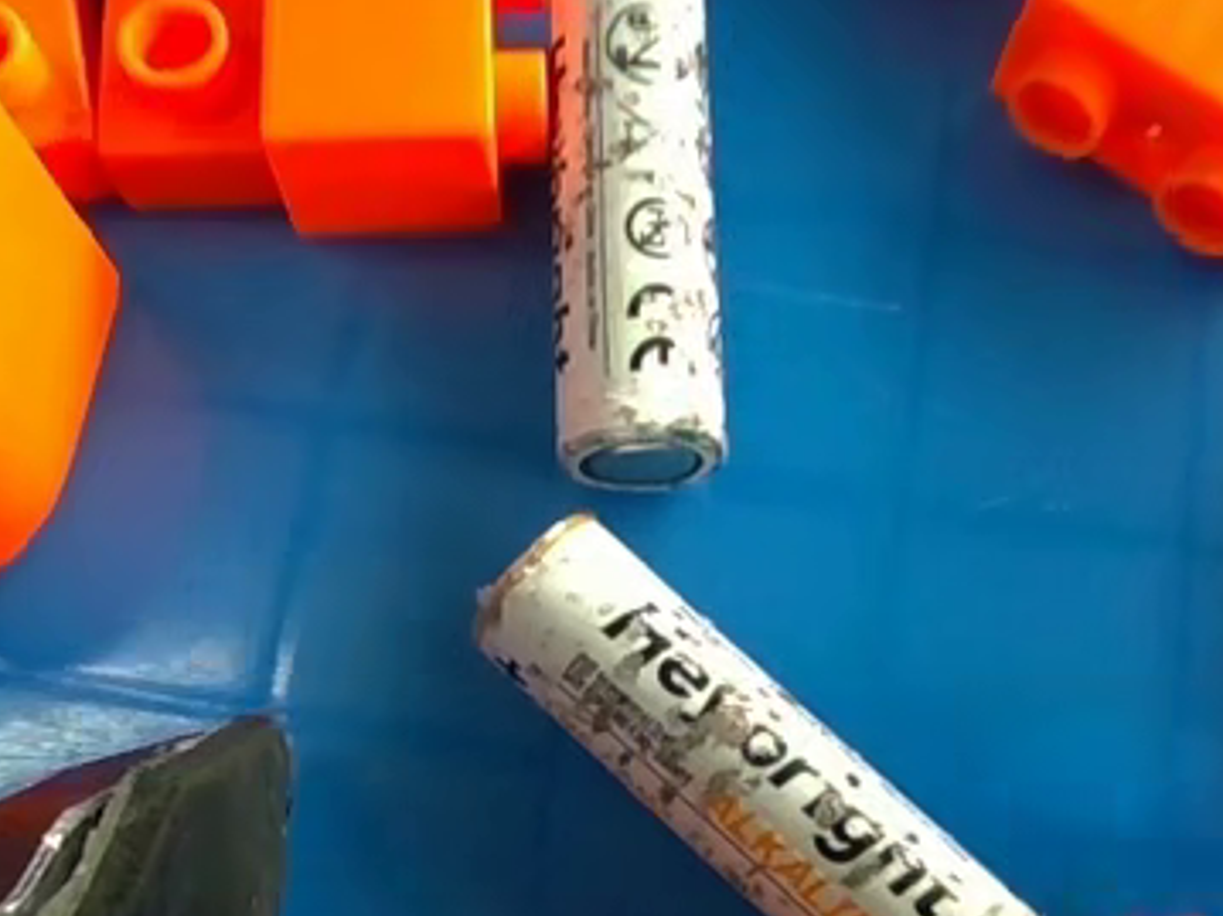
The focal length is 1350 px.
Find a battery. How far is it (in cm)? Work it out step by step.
Pixel: (781, 808)
Endpoints: (695, 846), (812, 717)
Size in the image = √((812 - 695)² + (846 - 717)²) = 174 px
Actual size ≈ 1.3 cm
Depth = focal length · actual size / size in the image = 1350 · 1.3 / 174 = 10.1 cm
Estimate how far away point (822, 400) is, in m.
0.12
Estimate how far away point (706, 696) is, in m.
0.10
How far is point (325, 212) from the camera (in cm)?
11.8
